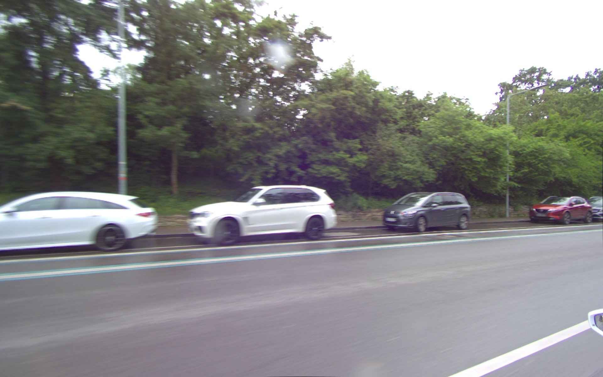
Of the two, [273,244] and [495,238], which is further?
[495,238]

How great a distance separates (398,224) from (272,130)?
713 centimetres

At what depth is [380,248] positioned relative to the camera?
8.39 m

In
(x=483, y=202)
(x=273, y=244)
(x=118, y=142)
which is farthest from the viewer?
(x=483, y=202)

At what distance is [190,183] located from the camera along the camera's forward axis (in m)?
15.6

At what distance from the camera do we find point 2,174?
1198cm

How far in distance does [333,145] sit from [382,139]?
321cm

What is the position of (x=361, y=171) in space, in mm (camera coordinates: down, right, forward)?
(-1241, 3864, 20760)

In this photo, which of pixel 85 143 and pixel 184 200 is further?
pixel 184 200

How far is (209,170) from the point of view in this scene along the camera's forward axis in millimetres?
17698

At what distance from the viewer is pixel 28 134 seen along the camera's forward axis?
10041mm

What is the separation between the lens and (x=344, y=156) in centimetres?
1539

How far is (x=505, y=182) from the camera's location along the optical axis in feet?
69.6

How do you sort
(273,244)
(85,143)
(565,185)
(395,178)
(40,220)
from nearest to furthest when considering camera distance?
(40,220) → (273,244) → (85,143) → (395,178) → (565,185)

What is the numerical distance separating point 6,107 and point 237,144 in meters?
7.88

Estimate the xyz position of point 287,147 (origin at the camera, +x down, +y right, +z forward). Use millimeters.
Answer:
(-1901, -747, 14027)

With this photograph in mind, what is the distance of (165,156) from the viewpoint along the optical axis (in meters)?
14.4

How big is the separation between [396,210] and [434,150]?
657cm

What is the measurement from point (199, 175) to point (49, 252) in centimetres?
965

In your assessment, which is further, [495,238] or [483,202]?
[483,202]

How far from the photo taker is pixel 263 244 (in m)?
9.34

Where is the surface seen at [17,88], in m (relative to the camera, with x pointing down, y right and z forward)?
(-3.40, -9.92, 10.69)

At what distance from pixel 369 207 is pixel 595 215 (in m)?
16.2
